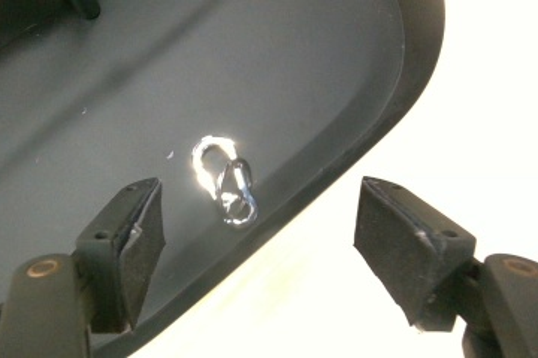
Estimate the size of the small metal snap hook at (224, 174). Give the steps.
Physical span ≈ 4.8 cm
Edges: (202, 140), (253, 219)
Span in pixels = √((253 - 202)² + (219 - 140)²) = 94 px
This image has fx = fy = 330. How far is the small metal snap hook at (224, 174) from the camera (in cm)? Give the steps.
Depth = focal length × physical span / span in pixels = 330 × 4.8 / 94 = 16.9 cm
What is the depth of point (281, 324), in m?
0.17
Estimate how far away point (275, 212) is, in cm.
17.0
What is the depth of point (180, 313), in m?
0.16
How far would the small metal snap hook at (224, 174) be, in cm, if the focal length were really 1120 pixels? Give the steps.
Depth = focal length × physical span / span in pixels = 1120 × 4.8 / 94 = 57.2 cm
